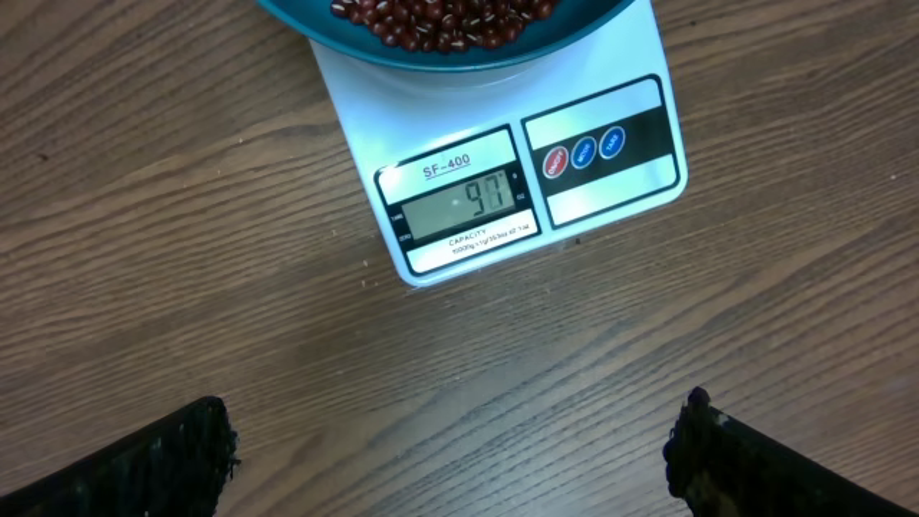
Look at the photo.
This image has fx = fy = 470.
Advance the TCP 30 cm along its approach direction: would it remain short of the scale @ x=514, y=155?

No.

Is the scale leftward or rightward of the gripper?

right

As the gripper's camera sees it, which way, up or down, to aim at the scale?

up

